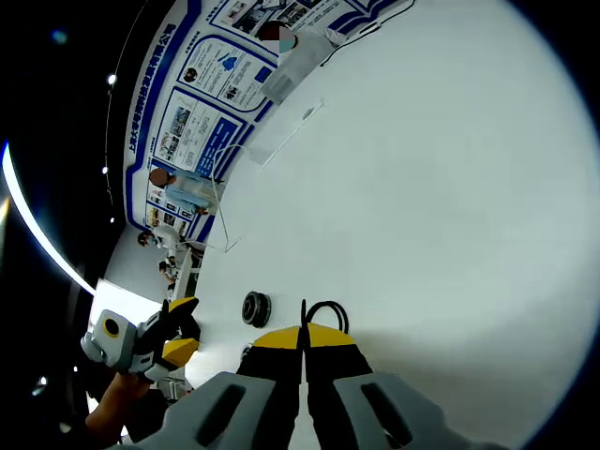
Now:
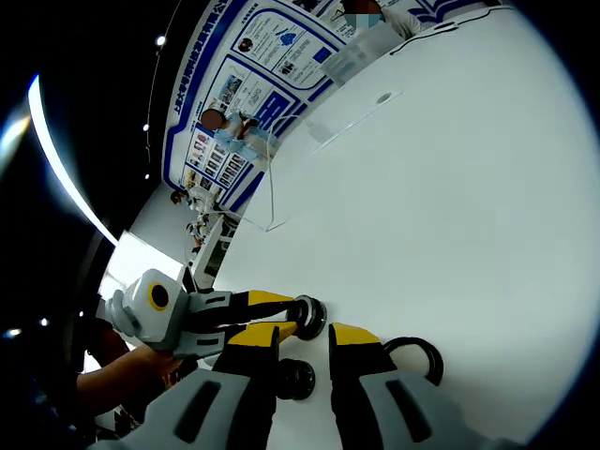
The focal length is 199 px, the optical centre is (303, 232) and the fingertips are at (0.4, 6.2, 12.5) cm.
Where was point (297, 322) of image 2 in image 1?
[248, 315]
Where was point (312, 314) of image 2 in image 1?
[257, 306]
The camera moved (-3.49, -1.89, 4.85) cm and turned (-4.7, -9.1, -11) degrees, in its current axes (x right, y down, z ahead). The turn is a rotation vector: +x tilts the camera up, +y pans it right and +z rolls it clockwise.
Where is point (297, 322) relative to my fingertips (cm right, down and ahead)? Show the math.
Match in image 1: (248, 315)
Lens distortion: small
Without the rotation = (248, 315) rotated by (4.7, 9.1, 11) degrees = (269, 286)
Shift in y = 286 − 322 = -36 px
Pixels from centre = 286 − 232 = 54 px
Depth = (focal length × move down − pixels from centre × move ahead) ÷ shift = (199 × (-1.89) − 54 × 4.85) ÷ (-36) = (-376.11 − 261.9) ÷ (-36) = -638.01 ÷ (-36) = 17.7 cm
Right of the camera ≈ -0.6 cm
Down from the camera ≈ 8.6 cm
Offset = (right, down, depth) − fingertips = (-0.6, 8.6, 17.7) − (0.4, 6.2, 12.5) = (-1.0, 2.4, 5.2) cm
Between the fingers? no
